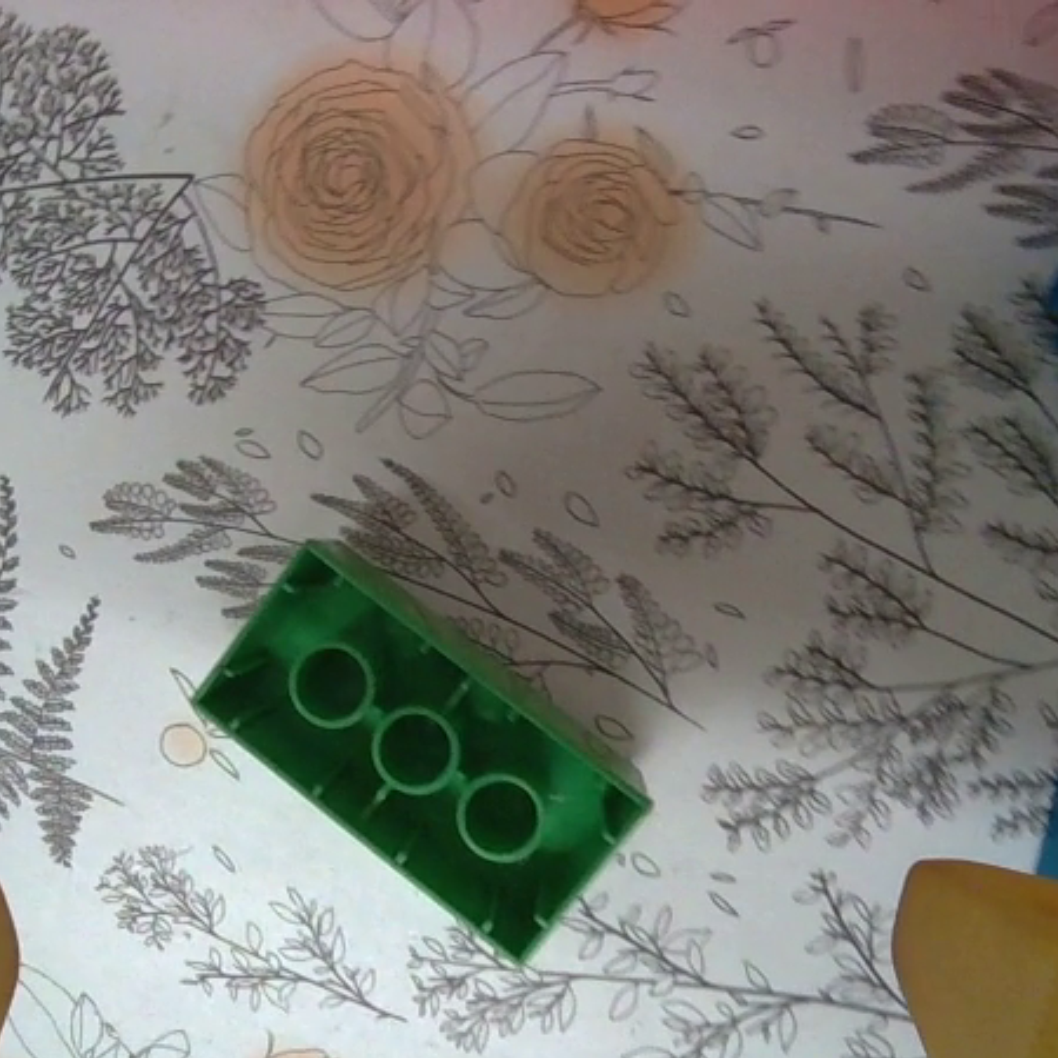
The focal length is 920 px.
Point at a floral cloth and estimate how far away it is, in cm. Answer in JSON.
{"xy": [814, 541], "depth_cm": 14.9}
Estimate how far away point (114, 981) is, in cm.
16.7
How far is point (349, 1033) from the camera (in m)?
0.161
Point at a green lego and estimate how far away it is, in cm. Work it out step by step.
Position in the image: (419, 748)
Opposite edges: (255, 613), (586, 880)
Size in pixels = √((586 - 255)² + (880 - 613)²) = 425 px
Physical size ≈ 6.3 cm
Distance from the camera = focal length · physical size / size in pixels = 920 · 6.3 / 425 = 13.6 cm
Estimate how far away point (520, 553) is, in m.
0.155
